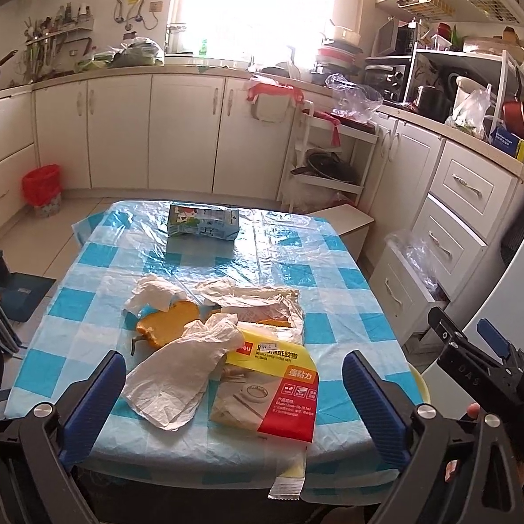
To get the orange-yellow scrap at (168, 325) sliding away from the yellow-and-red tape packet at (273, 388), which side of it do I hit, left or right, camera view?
right

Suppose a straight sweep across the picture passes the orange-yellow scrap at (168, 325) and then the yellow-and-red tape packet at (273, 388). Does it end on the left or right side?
right

